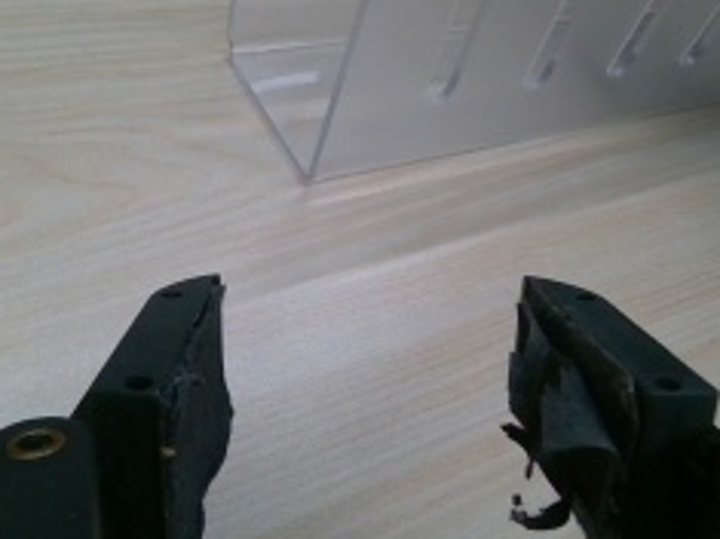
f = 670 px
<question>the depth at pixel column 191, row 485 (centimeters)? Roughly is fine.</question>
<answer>8 centimeters</answer>
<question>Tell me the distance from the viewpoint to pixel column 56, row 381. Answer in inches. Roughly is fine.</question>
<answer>6 inches</answer>
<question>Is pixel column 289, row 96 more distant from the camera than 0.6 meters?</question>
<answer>no</answer>
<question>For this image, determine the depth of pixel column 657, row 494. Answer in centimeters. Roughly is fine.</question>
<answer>8 centimeters</answer>
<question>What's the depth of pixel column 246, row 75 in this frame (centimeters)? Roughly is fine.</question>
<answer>23 centimeters</answer>
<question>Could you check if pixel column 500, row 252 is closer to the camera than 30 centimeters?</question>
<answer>yes</answer>
